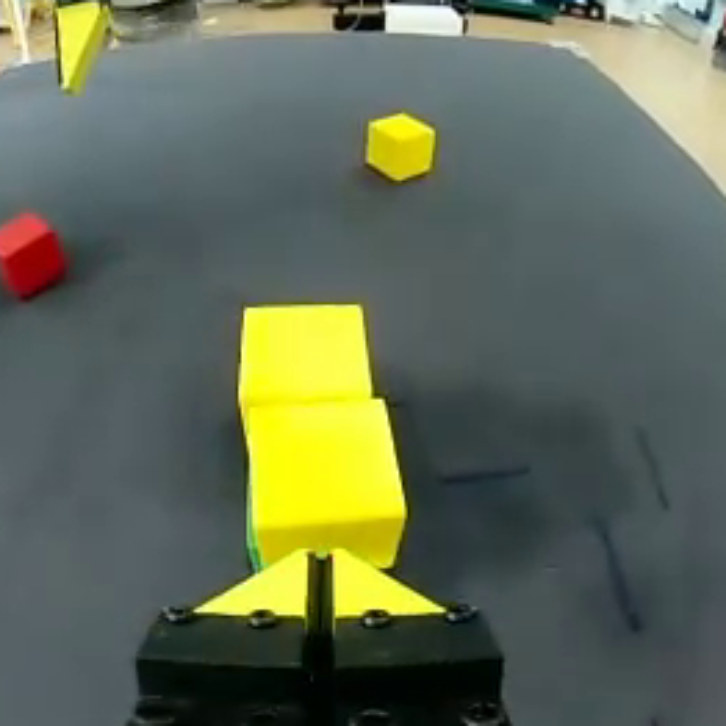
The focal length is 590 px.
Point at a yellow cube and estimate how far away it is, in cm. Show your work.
Pixel: (328, 489)
Endpoints: (249, 488), (399, 482)
Apparent span = sqrt((399 - 249)^2 + (488 - 482)^2) = 150 px
Actual span ≈ 2.9 cm
Depth = focal length * actual span / apparent span = 590 * 2.9 / 150 = 11.4 cm
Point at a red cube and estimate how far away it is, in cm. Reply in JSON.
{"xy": [31, 259], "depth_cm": 27.3}
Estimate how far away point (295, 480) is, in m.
0.111
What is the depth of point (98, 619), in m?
0.171
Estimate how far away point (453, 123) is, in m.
0.417
